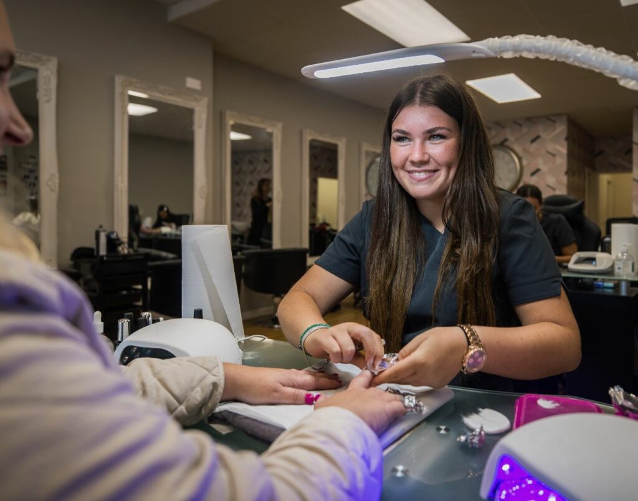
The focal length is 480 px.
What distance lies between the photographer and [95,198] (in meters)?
4.04

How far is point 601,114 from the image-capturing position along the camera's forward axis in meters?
8.24

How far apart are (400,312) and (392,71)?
4.76 meters

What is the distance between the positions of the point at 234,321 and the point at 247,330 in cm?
369

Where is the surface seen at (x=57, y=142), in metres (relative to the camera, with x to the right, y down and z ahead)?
(-2.03, -0.84, 3.76)

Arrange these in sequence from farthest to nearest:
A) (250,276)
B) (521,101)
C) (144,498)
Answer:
1. (521,101)
2. (250,276)
3. (144,498)

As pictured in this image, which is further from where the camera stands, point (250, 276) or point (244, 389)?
point (250, 276)

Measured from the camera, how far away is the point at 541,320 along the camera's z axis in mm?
1206

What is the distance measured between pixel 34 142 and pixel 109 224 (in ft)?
2.97

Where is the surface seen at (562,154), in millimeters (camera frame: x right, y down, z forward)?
(4254, -1673, 8422)

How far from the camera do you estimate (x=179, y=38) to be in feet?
15.1

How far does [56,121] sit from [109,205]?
773 millimetres

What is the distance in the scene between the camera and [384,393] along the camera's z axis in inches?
30.0

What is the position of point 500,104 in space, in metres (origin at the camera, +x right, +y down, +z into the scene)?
(2.86, -2.30, 7.60)

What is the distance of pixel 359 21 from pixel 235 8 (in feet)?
3.69

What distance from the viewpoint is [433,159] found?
4.55 ft

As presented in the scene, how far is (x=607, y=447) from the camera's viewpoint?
0.53 meters

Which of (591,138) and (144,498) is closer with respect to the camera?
(144,498)

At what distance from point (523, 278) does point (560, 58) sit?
0.57 metres

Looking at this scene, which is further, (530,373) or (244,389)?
(530,373)

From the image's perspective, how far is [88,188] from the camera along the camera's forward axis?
13.1 feet

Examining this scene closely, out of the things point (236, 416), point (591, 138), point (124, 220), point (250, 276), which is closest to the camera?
point (236, 416)

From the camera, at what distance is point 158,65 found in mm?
4414
